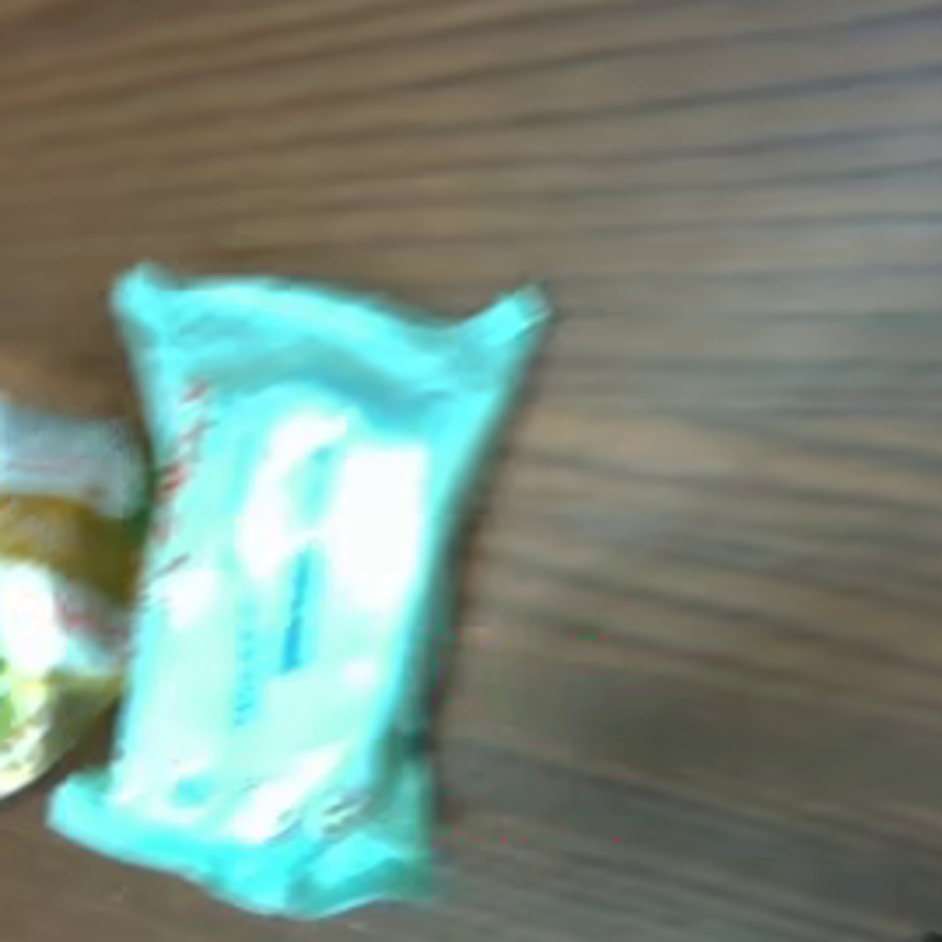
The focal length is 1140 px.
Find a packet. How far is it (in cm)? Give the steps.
Position in the image: (327, 397)
Endpoints: (255, 908), (331, 292)
Span in the image = √((331 - 255)² + (908 - 292)²) = 621 px
Real span ≈ 12.3 cm
Distance = focal length × real span / span in the image = 1140 × 12.3 / 621 = 22.6 cm
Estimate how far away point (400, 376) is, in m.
0.21
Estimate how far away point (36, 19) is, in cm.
25.7
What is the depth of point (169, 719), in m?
0.21
